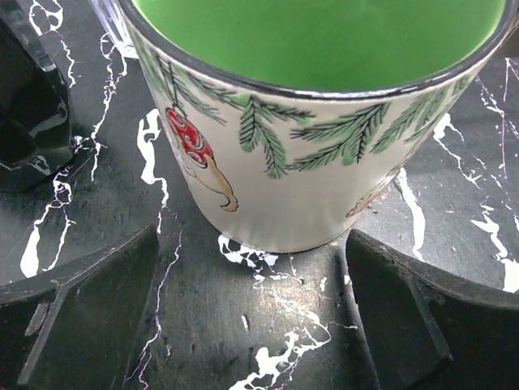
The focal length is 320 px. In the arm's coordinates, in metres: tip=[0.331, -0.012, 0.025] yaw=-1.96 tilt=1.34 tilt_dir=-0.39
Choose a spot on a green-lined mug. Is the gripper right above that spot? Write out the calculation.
Green-lined mug: at (296, 105)
Going straight down, the gripper lands at: (249, 237)
Offset right in the picture ≈ 0.008 m
Offset up in the picture ≈ -0.007 m (measured parallel to the ground, though from here the point appears above the landing spot)
Picture right, in the arm's axes = (cos(yaw), sin(yaw)) = (cos(-1.96), sin(-1.96)) = (-0.379, -0.925)
Picture up, in the arm's axes = (-sin(yaw), cos(yaw)) = (0.925, -0.379)
Move = offset right · picture right + offset up · picture up = 0.008 · (-0.379, -0.925) + (-0.007) · (0.925, -0.379) = (-0.010, -0.005) m
New position = tip + move = (0.331, -0.012) + (-0.010, -0.005) = (0.321, -0.017) m
Length of the move = √((-0.010)² + (-0.005)²) = 0.011 m
Lined up (within 0.02 m)? 0.011 < 0.02, so yes
